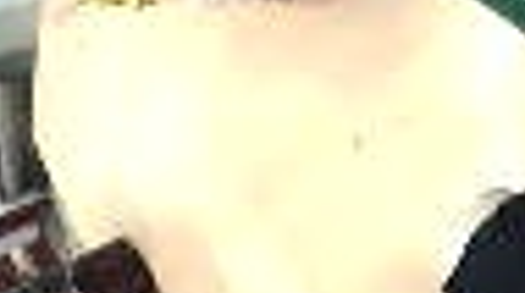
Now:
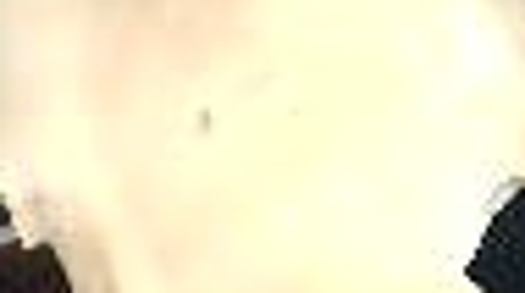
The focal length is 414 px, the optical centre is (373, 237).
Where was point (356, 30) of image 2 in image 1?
[485, 95]
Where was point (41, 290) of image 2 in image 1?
[118, 281]
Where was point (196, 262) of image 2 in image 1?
[327, 243]
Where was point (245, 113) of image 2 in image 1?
[394, 138]
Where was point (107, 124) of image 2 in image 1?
[238, 136]
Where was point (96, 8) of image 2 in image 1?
[230, 43]
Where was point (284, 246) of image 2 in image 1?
[417, 226]
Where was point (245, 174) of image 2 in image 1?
[389, 178]
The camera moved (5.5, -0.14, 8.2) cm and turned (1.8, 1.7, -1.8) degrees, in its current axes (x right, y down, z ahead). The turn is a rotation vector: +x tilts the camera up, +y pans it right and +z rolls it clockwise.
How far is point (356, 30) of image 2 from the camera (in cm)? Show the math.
Match in image 1: (485, 95)
Lens distortion: too large to triangulate
Depth by eye ~ 11.1 cm
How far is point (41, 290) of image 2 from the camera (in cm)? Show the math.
Match in image 1: (118, 281)
Lens distortion: too large to triangulate
Depth by eye ~ 43.0 cm
